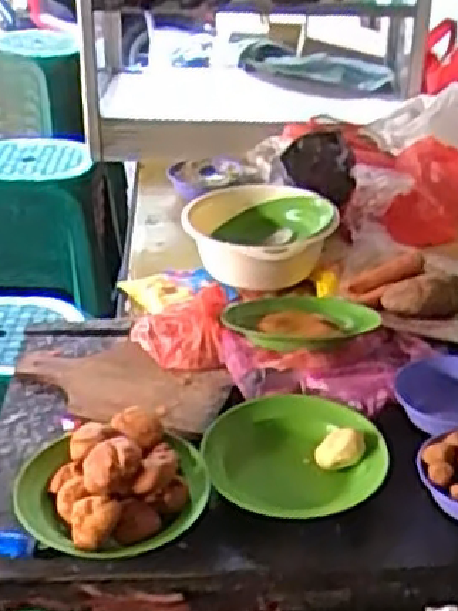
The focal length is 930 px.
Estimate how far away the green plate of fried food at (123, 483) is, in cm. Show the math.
Edges: (13, 483), (210, 483)
Physical span ~ 22.1 cm
Apparent span = 210 - 13 = 197 px
Depth = focal length * physical span / apparent span = 930 * 22.1 / 197 = 104.3 cm
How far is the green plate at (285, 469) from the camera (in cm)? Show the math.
Edges: (200, 453), (390, 454)
Physical span ~ 22.5 cm
Apparent span = sqrt((390 - 200)**2 + (454 - 453)**2) = 190 px
Depth = focal length * physical span / apparent span = 930 * 22.5 / 190 = 110.1 cm
